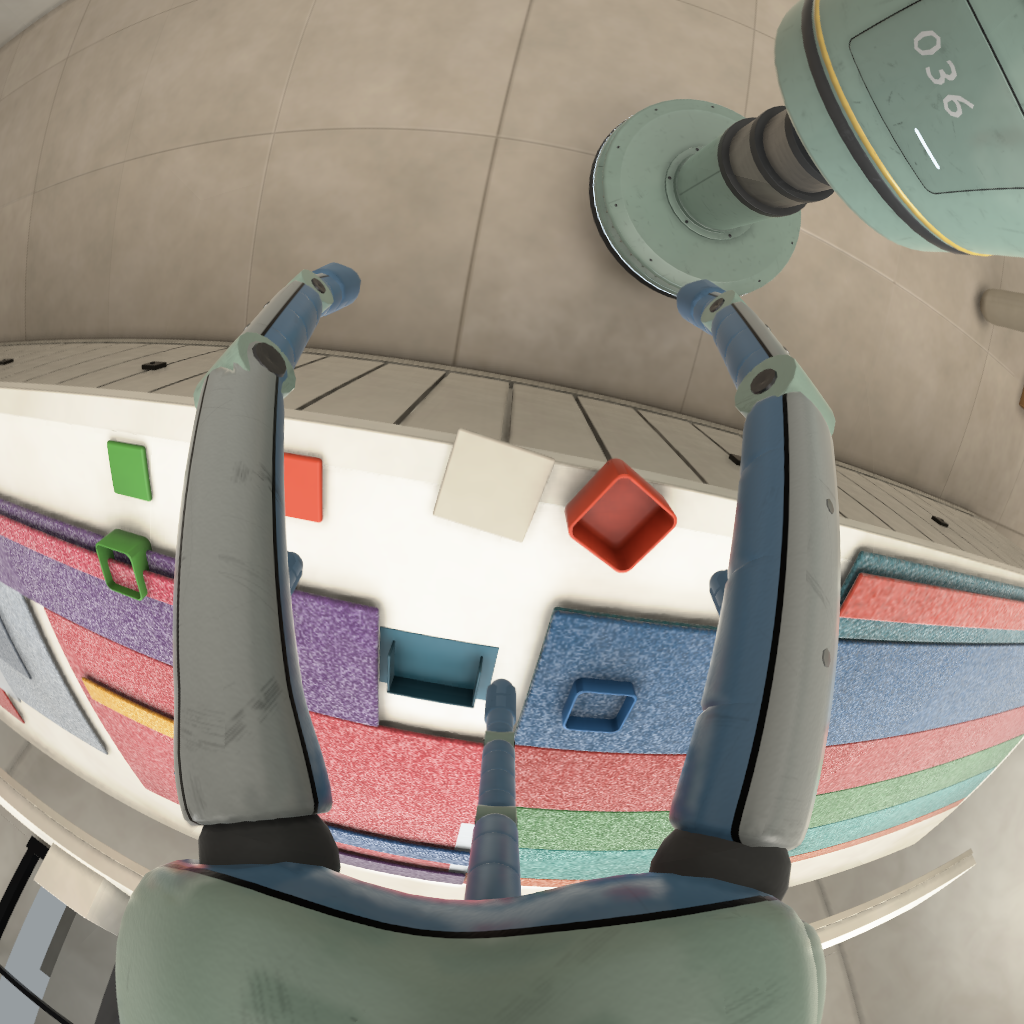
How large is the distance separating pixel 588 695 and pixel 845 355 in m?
1.229

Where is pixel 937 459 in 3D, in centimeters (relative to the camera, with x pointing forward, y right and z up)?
(115.2, 153.2, 18.9)

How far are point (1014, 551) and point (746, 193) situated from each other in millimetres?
1514

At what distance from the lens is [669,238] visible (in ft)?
2.368

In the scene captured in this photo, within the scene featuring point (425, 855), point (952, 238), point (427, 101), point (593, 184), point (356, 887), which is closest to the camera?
point (356, 887)

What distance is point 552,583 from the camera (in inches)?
17.35

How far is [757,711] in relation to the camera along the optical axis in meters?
0.037

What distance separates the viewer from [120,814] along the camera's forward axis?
1733 mm

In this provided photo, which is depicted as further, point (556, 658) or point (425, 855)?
point (425, 855)

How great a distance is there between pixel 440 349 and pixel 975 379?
185.4 centimetres

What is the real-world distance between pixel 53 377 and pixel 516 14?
4.523ft

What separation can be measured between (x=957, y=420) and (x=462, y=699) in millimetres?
1843

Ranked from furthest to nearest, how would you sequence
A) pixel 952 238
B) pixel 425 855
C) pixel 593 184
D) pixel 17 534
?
pixel 593 184 → pixel 425 855 → pixel 17 534 → pixel 952 238

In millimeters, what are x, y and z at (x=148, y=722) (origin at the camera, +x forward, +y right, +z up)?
(564, -629, -364)

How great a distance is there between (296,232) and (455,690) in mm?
1130

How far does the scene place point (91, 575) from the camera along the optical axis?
17.50 inches

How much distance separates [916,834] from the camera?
3.290 feet

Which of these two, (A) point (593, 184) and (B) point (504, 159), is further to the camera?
(B) point (504, 159)

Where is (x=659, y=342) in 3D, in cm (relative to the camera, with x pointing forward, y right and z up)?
(106.2, 36.9, 42.4)

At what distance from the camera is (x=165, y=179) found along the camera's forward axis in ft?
2.702

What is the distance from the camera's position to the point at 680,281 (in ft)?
2.501

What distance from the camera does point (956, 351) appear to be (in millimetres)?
979
